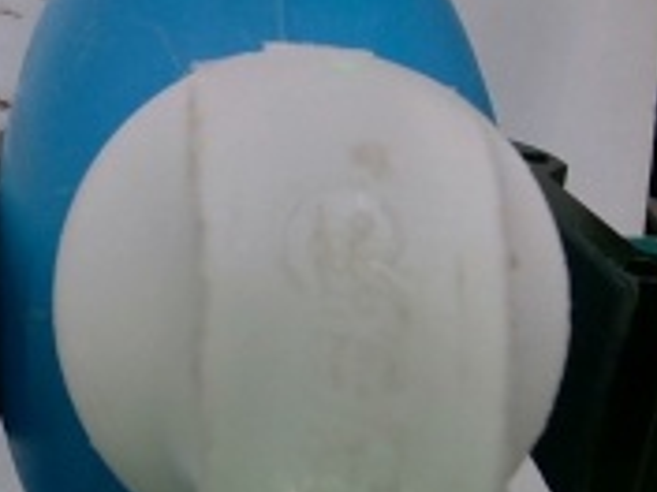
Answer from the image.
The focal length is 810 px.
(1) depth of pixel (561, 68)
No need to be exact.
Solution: 306 millimetres
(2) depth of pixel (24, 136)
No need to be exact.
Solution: 83 millimetres
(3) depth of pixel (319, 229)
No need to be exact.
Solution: 58 millimetres
